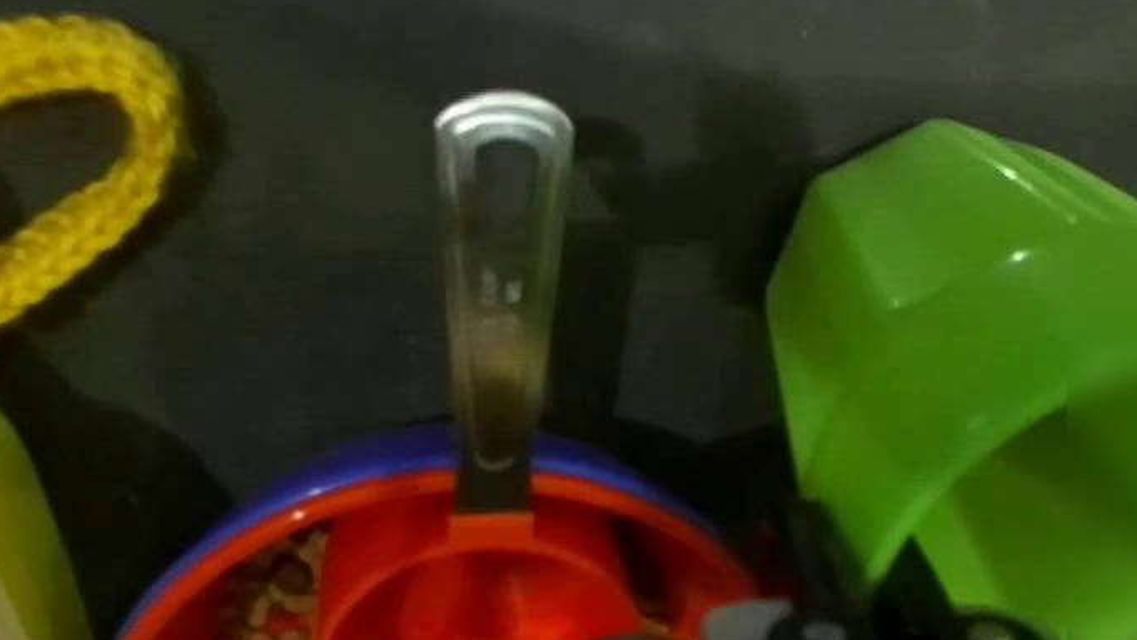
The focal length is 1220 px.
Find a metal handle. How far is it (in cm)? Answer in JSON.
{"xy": [505, 132], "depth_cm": 17.7}
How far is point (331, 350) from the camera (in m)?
0.244
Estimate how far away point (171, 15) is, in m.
0.207
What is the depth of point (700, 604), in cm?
26.0
